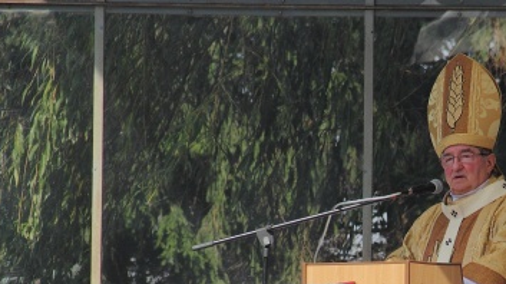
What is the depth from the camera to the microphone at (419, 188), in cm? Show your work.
Edges: (399, 192), (444, 190)
Actual size parallel to the image plane ≈ 19.8 cm
Size in the image = √((444 - 399)² + (192 - 190)²) = 45 px
Focal length ≈ 3490 px
Depth = focal length · actual size / size in the image = 3490 · 19.8 / 45 = 1535.6 cm
